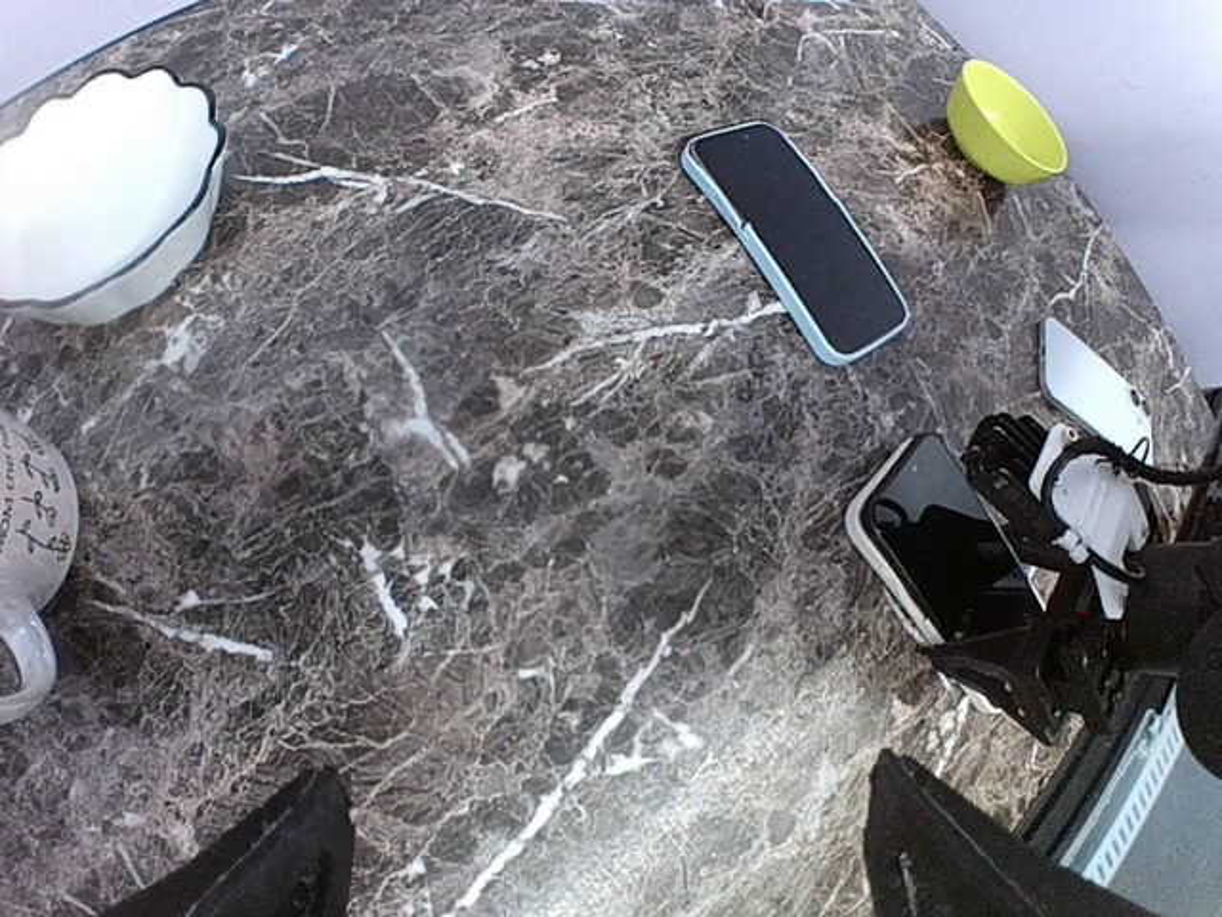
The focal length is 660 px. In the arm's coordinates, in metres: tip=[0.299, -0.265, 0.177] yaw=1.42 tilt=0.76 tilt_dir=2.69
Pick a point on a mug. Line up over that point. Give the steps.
Mug: pixel (41, 516)
Where the gripper would land: (497, 718)
Offset right in the image: about -0.182 m
Offset up in the image: about 0.062 m
Image right, in the arm's axes = (cos(yaw), sin(yaw)) = (cos(1.42), sin(1.42)) = (0.150, 0.989)
Image up, in the arm's axes = (-sin(yaw), cos(yaw)) = (-0.989, 0.150)
Move = offset right * image right + offset up * image up = -0.182 * (0.150, 0.989) + 0.062 * (-0.989, 0.150) = (-0.089, -0.171) m
New position = tip + move = (0.299, -0.265) + (-0.089, -0.171) = (0.210, -0.436) m
Distance to move = sqrt((-0.089)^2 + (-0.171)^2) = 0.193 m
Already lined up (within 0.02 m)? 0.193 >= 0.02, so no
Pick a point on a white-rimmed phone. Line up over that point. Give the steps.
White-rimmed phone: pixel (948, 568)
Where the gripper would land: (497, 718)
Offset right in the image: about 0.221 m
Offset up in the image: about 0.057 m
Image right, in the arm's axes = (cos(yaw), sin(yaw)) = (cos(1.42), sin(1.42)) = (0.150, 0.989)
Image up, in the arm's axes = (-sin(yaw), cos(yaw)) = (-0.989, 0.150)
Move = offset right * image right + offset up * image up = 0.221 * (0.150, 0.989) + 0.057 * (-0.989, 0.150) = (-0.023, 0.227) m
New position = tip + move = (0.299, -0.265) + (-0.023, 0.227) = (0.276, -0.038) m
Distance to move = sqrt((-0.023)^2 + 0.227^2) = 0.228 m
Already lined up (within 0.02 m)? 0.228 >= 0.02, so no
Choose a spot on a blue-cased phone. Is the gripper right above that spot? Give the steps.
Blue-cased phone: pixel (787, 218)
Where the gripper would land: (497, 718)
Offset right in the image: about 0.147 m
Offset up in the image: about 0.248 m
Image right, in the arm's axes = (cos(yaw), sin(yaw)) = (cos(1.42), sin(1.42)) = (0.150, 0.989)
Image up, in the arm's axes = (-sin(yaw), cos(yaw)) = (-0.989, 0.150)
Move = offset right * image right + offset up * image up = 0.147 * (0.150, 0.989) + 0.248 * (-0.989, 0.150) = (-0.223, 0.183) m
New position = tip + move = (0.299, -0.265) + (-0.223, 0.183) = (0.076, -0.082) m
Distance to move = sqrt((-0.223)^2 + 0.183^2) = 0.288 m
Lined up (within 0.02 m)? 0.288 >= 0.02, so no
